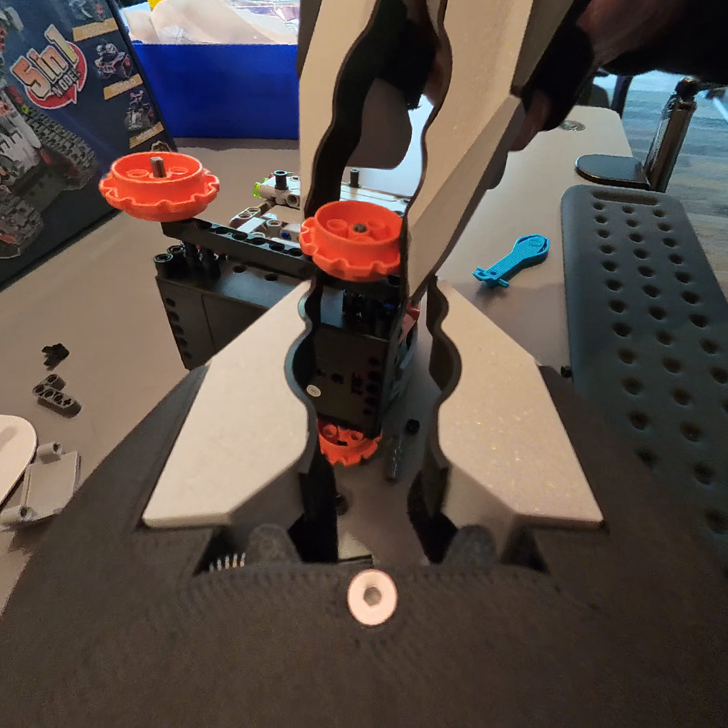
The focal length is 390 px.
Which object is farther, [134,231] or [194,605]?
[134,231]

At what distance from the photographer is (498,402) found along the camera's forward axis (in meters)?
0.083

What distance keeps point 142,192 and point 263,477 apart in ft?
0.361

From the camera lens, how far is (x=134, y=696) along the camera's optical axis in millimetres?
46

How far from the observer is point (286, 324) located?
0.351ft

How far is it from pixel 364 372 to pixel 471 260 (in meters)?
0.203

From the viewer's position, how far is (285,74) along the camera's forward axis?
1.316 feet

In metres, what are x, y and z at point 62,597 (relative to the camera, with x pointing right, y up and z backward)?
(-0.040, -0.031, -0.058)

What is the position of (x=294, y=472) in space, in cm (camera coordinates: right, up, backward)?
(-1.2, -1.8, -7.2)

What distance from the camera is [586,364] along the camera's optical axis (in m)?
0.230

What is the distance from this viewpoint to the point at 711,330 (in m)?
0.232

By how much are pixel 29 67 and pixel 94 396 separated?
10.05 inches

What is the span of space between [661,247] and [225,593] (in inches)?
13.91

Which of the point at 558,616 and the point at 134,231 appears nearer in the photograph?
the point at 558,616

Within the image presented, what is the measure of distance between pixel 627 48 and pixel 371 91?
12.4 centimetres

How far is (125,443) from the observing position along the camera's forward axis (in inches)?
3.04

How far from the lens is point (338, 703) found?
0.148 feet

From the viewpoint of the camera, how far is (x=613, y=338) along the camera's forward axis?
0.234 m

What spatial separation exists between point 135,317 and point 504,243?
298 mm

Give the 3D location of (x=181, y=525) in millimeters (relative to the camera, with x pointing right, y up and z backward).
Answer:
(-28, -24, -65)

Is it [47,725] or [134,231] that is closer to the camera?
[47,725]
